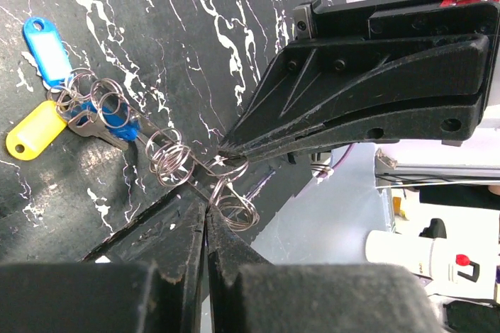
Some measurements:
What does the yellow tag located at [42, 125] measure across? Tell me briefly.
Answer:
I'd estimate 22 mm.
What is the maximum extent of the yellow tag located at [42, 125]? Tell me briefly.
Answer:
Looks like 40 mm.
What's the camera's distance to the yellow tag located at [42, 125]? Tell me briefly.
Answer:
Maybe 201 mm.
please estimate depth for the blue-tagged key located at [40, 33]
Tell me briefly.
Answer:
Close to 207 mm.
